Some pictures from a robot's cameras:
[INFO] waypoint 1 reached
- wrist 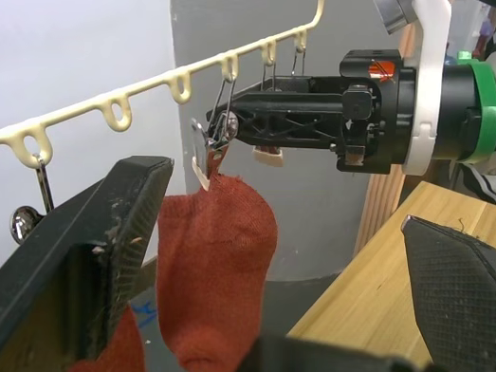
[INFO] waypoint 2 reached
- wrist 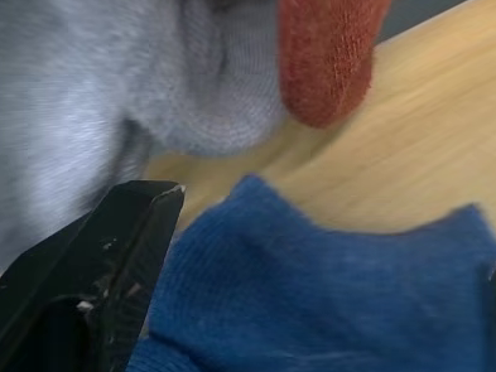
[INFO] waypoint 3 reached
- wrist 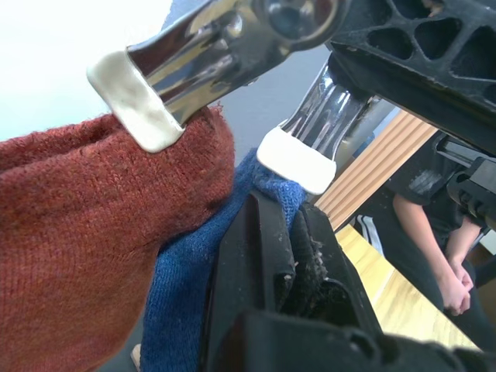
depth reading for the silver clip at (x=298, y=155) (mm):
83
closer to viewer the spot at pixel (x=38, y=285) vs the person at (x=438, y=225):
spot at pixel (x=38, y=285)
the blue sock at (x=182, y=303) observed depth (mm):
83
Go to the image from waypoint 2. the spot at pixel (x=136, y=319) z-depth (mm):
77
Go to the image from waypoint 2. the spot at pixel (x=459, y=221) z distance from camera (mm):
116
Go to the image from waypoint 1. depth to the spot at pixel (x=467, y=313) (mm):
75
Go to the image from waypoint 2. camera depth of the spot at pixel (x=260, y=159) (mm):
130
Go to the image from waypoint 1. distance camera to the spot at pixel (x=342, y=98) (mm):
159
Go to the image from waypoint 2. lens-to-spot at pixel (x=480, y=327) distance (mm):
102
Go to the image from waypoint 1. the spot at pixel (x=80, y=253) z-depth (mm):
65
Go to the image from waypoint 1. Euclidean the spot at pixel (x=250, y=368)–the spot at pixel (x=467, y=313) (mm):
50
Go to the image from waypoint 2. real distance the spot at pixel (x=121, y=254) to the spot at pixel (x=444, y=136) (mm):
94
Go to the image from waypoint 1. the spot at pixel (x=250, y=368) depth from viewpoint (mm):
54
